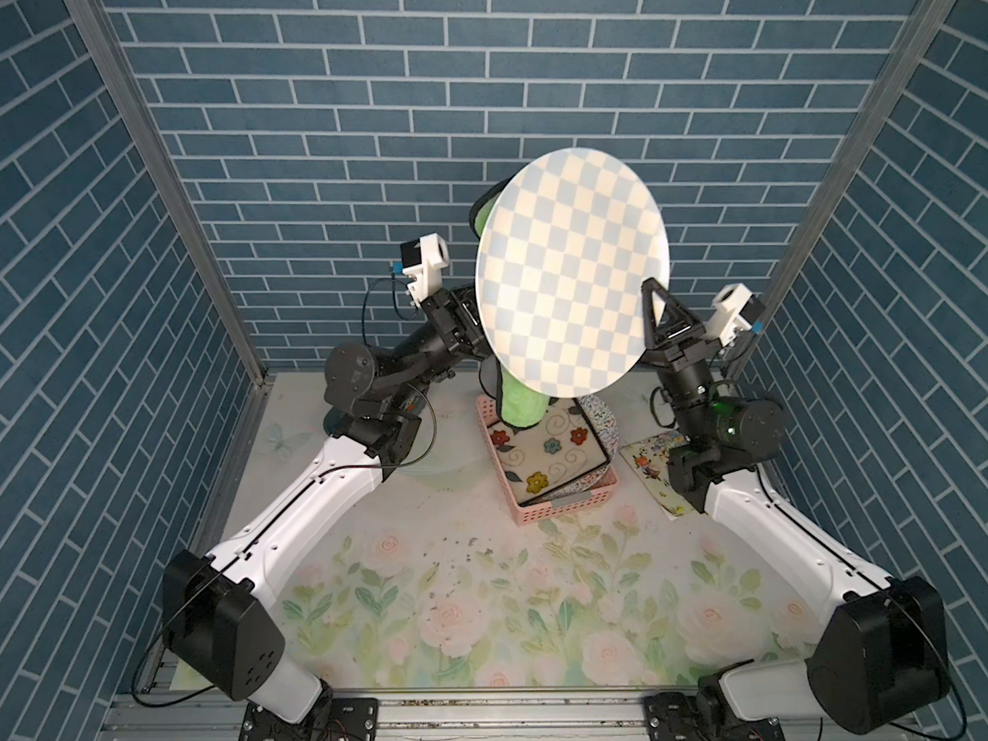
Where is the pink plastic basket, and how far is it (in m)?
(589, 490), 0.941 m
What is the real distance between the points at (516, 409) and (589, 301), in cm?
14.7
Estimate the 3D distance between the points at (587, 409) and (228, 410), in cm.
80.8
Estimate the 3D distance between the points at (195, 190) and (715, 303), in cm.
91.0
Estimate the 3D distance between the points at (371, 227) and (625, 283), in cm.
59.7
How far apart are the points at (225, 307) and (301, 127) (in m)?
0.44
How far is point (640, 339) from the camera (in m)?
0.59
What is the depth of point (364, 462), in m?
0.52
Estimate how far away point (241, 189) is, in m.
0.92
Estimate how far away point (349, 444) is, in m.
0.54
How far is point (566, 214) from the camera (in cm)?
51.0
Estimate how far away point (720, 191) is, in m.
0.92
